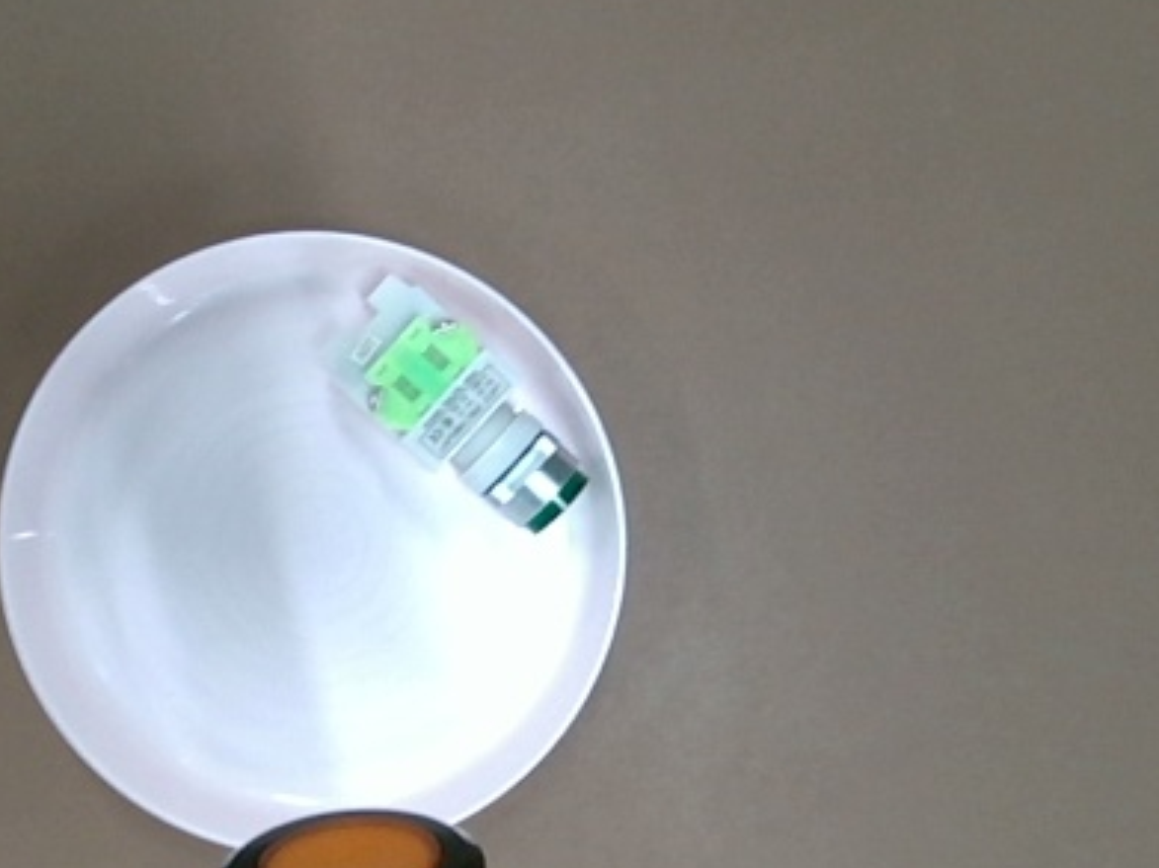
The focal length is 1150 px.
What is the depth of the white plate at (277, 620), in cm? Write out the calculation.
Physical size ≈ 18.2 cm
Edge pixels: (1, 565), (620, 499)
Apparent size = √((620 − 1)² + (565 − 499)²) = 623 px
Distance = focal length × physical size ÷ apparent size = 1150 × 18.2 ÷ 623 = 33.6 cm
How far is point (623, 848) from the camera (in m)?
0.36
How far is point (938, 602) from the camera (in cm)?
35.3
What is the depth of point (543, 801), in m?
0.36
